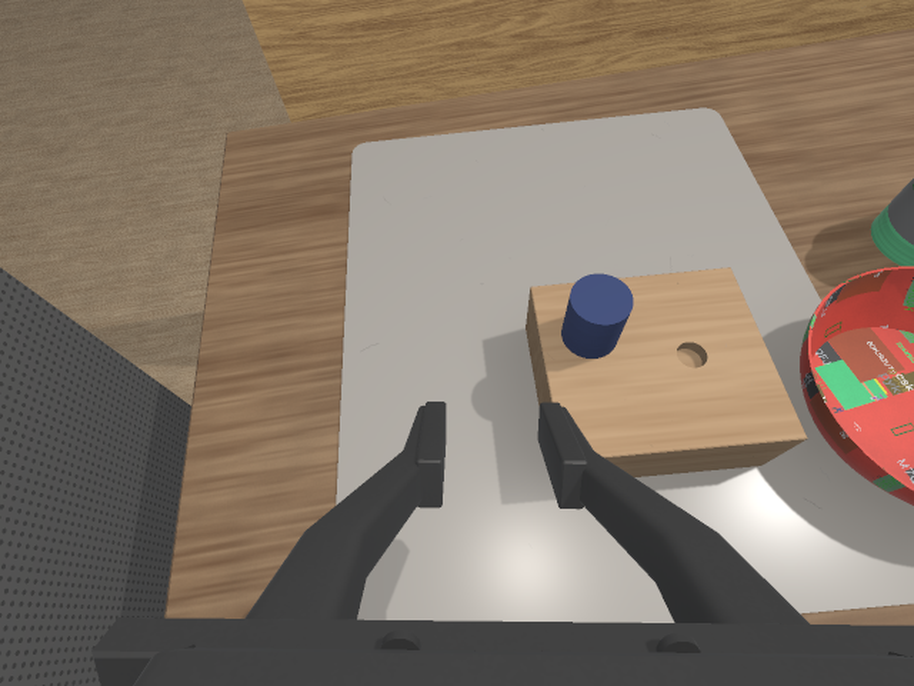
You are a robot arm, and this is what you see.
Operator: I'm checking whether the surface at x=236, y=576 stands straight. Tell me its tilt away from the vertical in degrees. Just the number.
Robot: 90
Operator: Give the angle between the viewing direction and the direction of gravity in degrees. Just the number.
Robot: 30
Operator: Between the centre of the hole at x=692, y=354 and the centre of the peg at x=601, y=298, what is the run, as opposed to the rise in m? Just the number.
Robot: 0.045
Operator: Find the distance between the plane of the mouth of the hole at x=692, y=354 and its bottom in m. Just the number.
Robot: 0.006
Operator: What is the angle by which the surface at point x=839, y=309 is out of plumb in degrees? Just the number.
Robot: 26
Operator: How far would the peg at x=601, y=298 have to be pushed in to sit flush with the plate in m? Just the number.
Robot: 0.029
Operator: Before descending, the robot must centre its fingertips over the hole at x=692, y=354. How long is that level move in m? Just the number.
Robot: 0.104
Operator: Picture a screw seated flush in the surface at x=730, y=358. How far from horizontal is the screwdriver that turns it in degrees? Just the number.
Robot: 90
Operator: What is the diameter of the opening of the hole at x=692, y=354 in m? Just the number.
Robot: 0.013
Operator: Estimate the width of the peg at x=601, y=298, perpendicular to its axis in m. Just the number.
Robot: 0.026
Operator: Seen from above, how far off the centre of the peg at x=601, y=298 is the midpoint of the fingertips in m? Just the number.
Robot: 0.079
